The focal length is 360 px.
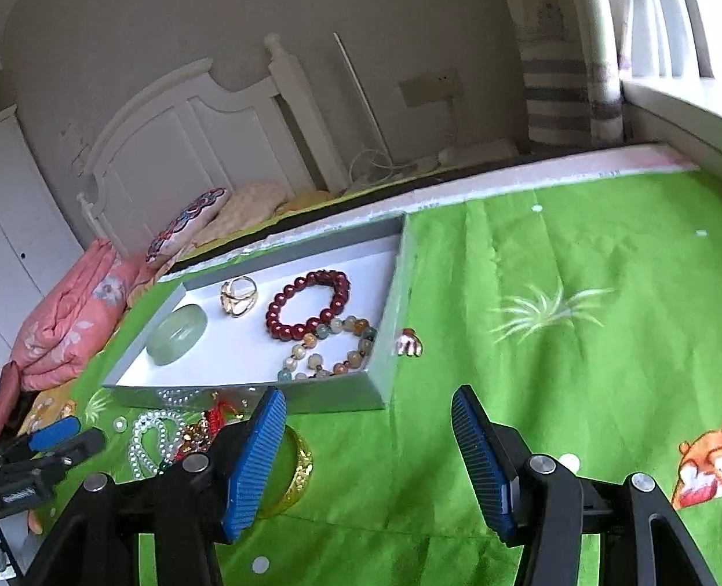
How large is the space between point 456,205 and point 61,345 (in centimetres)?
121.9

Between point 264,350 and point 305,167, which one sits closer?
point 264,350

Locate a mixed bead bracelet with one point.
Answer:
[331, 353]

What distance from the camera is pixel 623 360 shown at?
0.452 ft

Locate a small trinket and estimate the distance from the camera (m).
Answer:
(409, 343), 0.216 m

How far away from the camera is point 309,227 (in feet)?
1.49

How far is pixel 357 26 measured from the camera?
82.3 cm

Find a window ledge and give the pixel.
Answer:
(714, 121)

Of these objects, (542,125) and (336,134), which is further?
(336,134)

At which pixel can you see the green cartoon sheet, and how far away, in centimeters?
(598,388), 13.4 centimeters

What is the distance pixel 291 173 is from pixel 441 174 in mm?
852

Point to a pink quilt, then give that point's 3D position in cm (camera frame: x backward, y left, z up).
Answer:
(70, 324), at (-89.4, 96.5, -9.3)

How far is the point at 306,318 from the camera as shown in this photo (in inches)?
11.06

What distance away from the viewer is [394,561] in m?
0.11

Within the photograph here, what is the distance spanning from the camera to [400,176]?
3.100 feet

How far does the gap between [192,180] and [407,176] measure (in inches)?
35.21

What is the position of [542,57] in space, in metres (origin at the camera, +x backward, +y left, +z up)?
(-0.529, -0.356, 0.475)

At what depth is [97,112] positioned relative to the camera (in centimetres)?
118.6

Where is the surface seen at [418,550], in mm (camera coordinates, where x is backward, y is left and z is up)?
(-113, -22, -102)

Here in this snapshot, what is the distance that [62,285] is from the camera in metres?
0.97

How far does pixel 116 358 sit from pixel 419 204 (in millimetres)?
426

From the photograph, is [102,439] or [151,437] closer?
[102,439]
